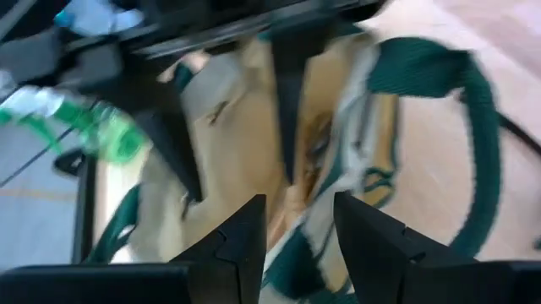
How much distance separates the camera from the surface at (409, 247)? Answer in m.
Somewhere near 0.063 metres.
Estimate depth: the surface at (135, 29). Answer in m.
Close to 0.123 metres.
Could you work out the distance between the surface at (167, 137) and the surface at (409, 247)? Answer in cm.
Just about 11.7 centimetres.
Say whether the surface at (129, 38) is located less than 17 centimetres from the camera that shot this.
Yes
